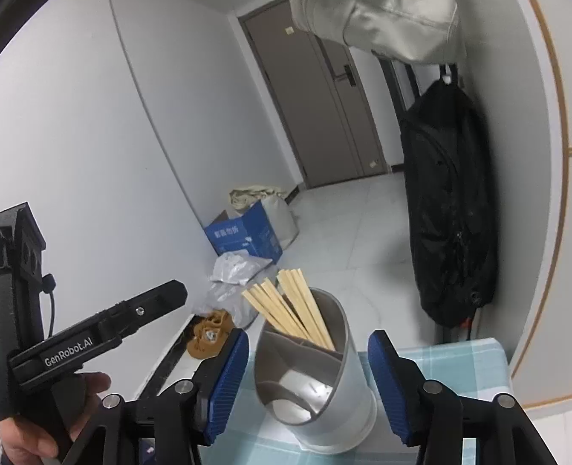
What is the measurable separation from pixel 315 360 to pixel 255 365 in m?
0.07

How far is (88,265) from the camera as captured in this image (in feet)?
2.80

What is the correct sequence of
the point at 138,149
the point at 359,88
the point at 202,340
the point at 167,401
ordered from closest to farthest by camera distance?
the point at 167,401 < the point at 202,340 < the point at 138,149 < the point at 359,88

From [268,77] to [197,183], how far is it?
1.46 meters

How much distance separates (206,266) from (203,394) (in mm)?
1446

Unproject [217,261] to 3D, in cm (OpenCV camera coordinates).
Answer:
(-38.5, 15.3, 142.6)

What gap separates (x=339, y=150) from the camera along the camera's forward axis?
7.913 ft

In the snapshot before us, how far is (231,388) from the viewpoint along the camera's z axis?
8.6cm

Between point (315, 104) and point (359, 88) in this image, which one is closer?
point (359, 88)

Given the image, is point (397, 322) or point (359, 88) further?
point (359, 88)

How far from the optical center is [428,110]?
337mm

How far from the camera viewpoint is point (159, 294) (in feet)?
0.48

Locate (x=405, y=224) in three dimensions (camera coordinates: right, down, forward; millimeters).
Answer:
(694, -62, 1426)

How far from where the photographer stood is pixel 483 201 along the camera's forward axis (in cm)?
31.4

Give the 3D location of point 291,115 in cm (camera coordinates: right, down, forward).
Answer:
(3.1, -114.5, 238.8)

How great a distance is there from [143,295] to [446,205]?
373 mm

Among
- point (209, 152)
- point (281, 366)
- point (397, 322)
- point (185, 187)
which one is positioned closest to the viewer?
point (281, 366)

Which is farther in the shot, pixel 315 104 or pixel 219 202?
pixel 315 104

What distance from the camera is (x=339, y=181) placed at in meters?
2.58

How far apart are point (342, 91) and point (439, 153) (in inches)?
84.19

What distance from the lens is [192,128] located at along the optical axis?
1.52m

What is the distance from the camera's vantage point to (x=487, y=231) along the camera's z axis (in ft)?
1.08

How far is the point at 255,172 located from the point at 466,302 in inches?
74.57
